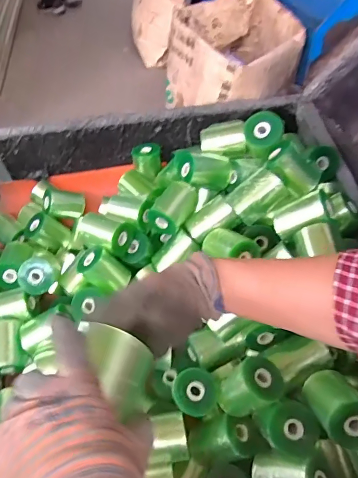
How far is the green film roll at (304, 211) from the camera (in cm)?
63.7
